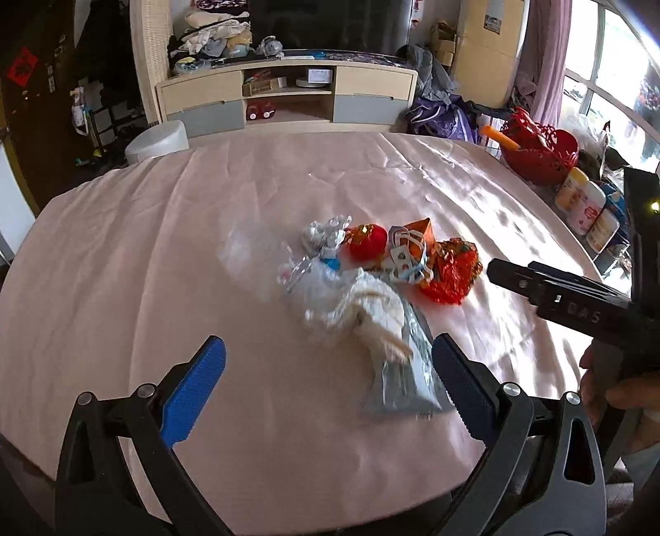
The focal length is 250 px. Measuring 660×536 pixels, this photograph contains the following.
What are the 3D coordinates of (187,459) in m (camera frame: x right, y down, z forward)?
(-0.096, 0.131, 0.112)

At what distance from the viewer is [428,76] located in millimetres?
1191

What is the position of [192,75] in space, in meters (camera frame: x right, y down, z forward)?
(-0.729, -1.006, 0.910)

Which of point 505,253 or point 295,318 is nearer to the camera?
point 295,318

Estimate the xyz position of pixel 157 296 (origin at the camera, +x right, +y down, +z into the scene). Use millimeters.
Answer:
(-157, 28, 191)

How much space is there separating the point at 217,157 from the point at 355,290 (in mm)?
344

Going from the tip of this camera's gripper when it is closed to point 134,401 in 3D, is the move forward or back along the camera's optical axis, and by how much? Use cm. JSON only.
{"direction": "back", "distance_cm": 7.9}

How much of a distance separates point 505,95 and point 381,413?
2.03 meters

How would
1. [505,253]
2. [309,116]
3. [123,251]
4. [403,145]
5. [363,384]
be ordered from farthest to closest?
[309,116] → [403,145] → [505,253] → [123,251] → [363,384]

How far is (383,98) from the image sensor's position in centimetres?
122.5

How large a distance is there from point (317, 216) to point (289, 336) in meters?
0.14

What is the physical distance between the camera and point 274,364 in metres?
0.17

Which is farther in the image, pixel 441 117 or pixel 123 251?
pixel 441 117

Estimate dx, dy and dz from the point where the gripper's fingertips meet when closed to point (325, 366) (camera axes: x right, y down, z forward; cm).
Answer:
(-0.3, 3.7, 3.9)

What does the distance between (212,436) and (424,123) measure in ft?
5.37

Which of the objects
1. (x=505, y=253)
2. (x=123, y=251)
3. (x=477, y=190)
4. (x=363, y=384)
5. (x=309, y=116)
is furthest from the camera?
(x=309, y=116)

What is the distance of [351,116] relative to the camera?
51.16 inches

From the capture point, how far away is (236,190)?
295 millimetres

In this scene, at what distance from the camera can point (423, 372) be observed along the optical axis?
15.4 centimetres

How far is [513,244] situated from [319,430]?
306 mm

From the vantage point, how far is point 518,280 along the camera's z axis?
0.13 meters

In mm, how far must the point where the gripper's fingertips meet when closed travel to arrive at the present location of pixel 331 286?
35

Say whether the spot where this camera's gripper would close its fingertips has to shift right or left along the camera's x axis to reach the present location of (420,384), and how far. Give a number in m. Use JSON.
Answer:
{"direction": "right", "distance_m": 0.059}

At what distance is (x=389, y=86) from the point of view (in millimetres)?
1168

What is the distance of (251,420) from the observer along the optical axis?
140 mm

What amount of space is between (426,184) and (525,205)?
19.8 cm
